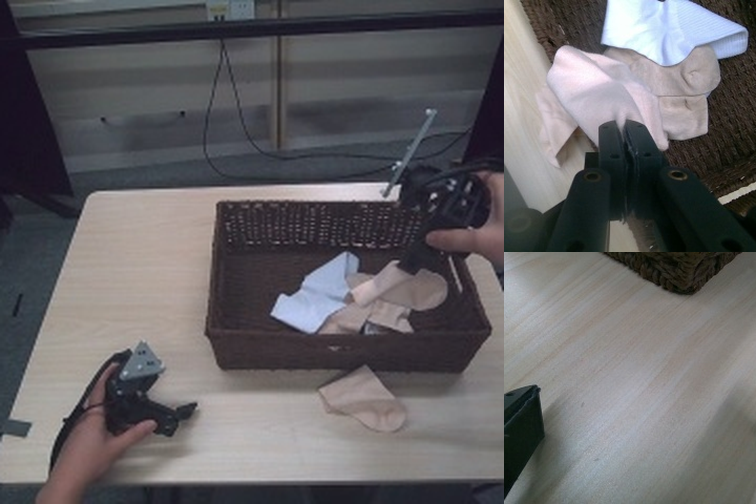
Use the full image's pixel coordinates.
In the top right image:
Q1. Calculate the distance from the spot at (552, 130) to the white sock at (672, 28). Give it in cm. Round it. Just the number.
A1. 20

Q2. Order the spot at (517, 195) and the spot at (565, 159) by distance to the camera: which is closest?
A2. spot at (565, 159)

Q3. Depth to the white sock at (672, 28), please. Give it in cm. Round it. Just the number.
A3. 30

